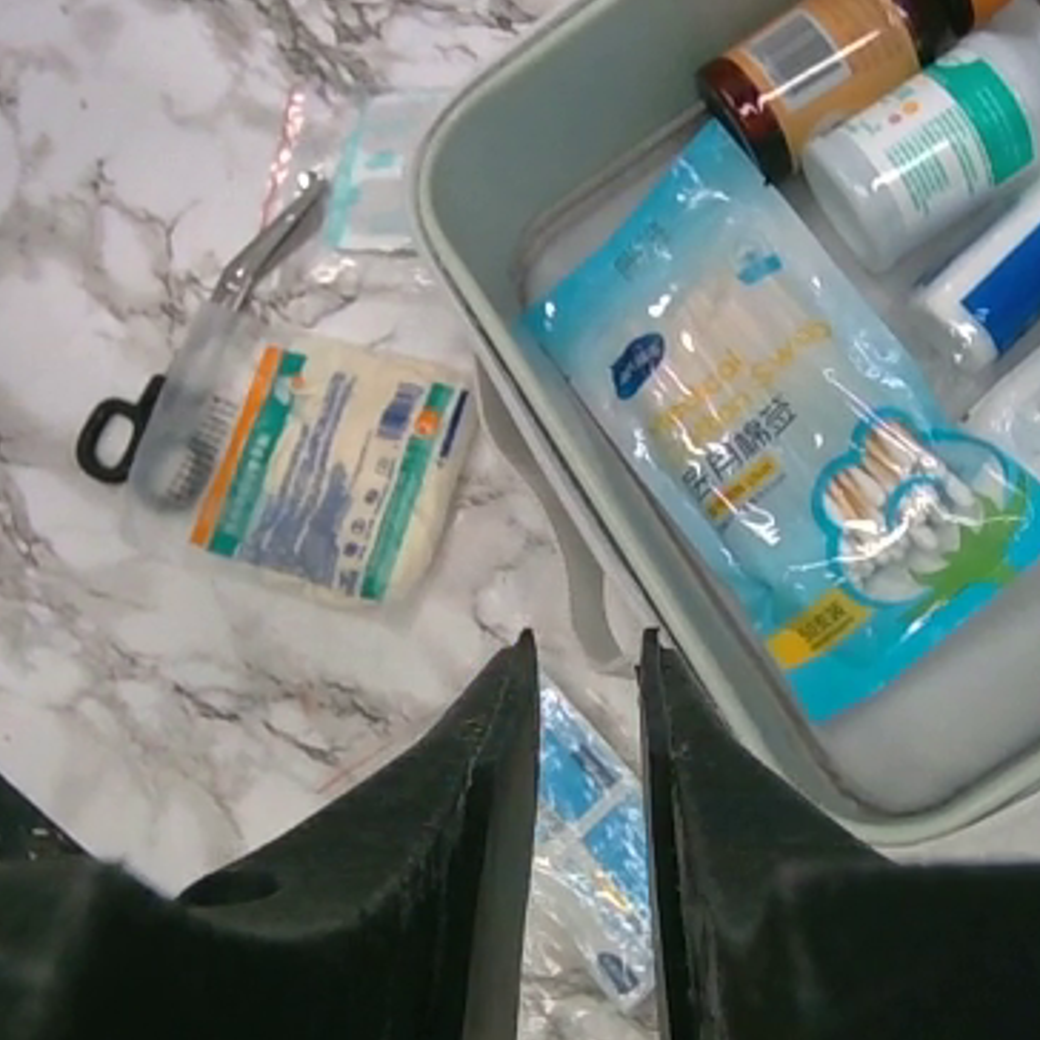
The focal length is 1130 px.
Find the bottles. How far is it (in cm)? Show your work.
Location: (941, 121)
Endpoints: (940, 61), (1023, 184)
Size in the image = √((1023 - 940)² + (184 - 61)²) = 148 px
Actual size ≈ 4.4 cm
Depth = focal length × actual size / size in the image = 1130 × 4.4 / 148 = 33.6 cm
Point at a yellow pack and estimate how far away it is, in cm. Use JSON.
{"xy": [315, 467], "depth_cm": 41.0}
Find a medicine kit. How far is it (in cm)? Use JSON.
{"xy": [461, 190], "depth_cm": 34.6}
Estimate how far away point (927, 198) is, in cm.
32.9
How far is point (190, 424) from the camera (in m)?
0.43
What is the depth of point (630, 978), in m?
0.34
